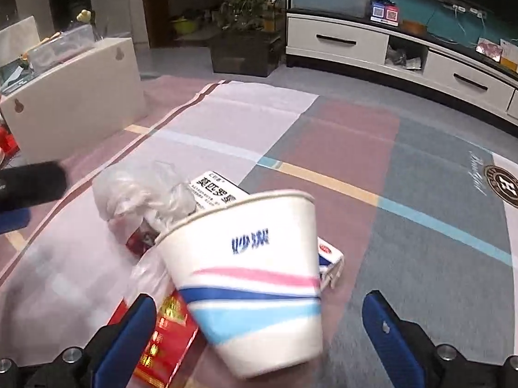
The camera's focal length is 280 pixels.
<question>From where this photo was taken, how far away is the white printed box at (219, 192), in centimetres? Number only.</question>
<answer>21.8</answer>
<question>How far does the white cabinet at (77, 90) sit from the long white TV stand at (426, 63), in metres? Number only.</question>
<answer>1.670</answer>
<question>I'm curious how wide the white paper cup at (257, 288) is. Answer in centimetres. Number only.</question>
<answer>6.9</answer>
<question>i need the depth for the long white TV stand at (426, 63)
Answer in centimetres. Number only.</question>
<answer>122.6</answer>
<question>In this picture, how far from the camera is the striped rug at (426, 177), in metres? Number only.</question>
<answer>0.267</answer>
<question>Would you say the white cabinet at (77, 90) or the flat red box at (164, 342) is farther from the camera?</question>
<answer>white cabinet</answer>
